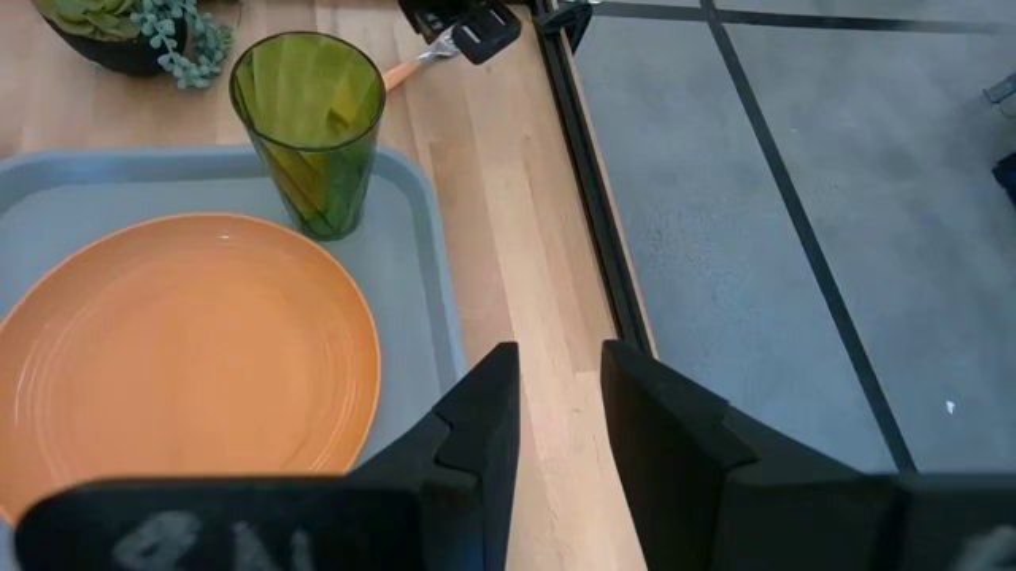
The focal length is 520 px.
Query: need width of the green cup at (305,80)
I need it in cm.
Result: Close to 8.9cm.
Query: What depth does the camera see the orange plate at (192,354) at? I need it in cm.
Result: 38.2cm, roughly.
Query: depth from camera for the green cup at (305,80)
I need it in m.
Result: 0.347m, roughly.
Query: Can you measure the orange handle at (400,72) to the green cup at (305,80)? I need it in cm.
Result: Just about 19.8cm.
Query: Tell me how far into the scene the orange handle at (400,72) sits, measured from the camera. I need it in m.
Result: The camera is 0.526m from the orange handle at (400,72).
